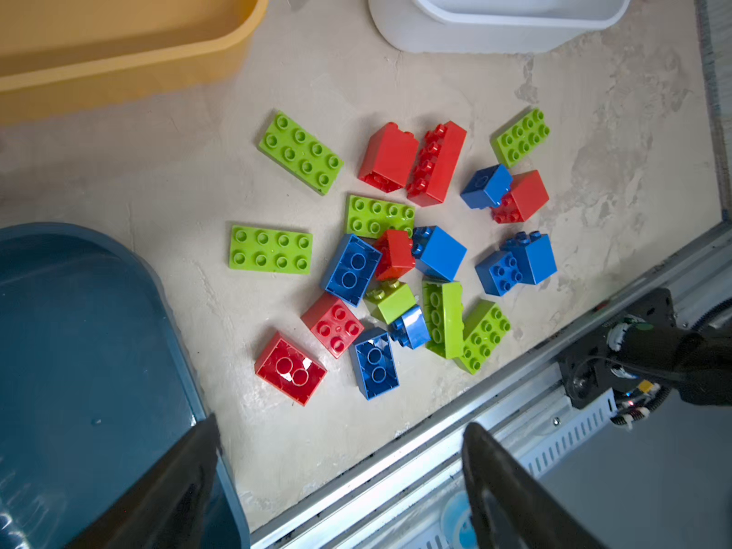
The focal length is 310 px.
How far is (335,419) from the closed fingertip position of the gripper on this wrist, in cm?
19.4

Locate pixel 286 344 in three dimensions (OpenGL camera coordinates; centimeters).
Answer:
(-6.4, -5.2, -24.1)

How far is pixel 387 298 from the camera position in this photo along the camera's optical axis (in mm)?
252

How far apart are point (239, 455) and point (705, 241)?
0.668m

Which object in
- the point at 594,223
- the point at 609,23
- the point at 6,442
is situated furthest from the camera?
the point at 594,223

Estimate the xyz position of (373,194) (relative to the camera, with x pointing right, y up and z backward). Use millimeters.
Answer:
(5, 68, -276)

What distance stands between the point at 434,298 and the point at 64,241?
10.44 inches

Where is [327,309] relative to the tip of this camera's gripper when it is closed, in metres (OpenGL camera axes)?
(-0.024, 0.023, -0.143)

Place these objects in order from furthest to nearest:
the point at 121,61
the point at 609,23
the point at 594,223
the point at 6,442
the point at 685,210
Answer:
the point at 685,210 → the point at 594,223 → the point at 609,23 → the point at 6,442 → the point at 121,61

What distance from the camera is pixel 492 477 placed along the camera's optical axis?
78mm

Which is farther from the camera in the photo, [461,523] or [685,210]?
[685,210]

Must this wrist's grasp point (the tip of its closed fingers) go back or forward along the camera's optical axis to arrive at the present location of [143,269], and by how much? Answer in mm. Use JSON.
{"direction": "forward", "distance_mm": 61}

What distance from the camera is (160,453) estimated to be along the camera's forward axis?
0.220 metres

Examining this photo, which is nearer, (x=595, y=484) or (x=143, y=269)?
(x=143, y=269)

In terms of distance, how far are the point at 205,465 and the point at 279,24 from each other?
28.3 centimetres

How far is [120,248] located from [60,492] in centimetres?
18.0

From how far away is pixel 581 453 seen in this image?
40.1 centimetres

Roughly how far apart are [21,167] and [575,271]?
0.516 m

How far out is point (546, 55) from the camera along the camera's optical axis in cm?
34.9

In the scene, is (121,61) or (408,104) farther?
(408,104)

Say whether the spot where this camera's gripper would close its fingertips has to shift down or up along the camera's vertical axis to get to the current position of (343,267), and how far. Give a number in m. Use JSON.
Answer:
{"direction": "up", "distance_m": 0.054}

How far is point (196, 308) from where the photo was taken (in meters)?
0.225

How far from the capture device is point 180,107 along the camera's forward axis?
214mm

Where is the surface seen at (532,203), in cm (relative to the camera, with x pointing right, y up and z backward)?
(15.9, 6.5, -30.8)

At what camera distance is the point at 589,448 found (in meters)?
0.406

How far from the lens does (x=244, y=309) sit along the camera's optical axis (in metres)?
0.239

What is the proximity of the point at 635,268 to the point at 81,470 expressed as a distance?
0.605m
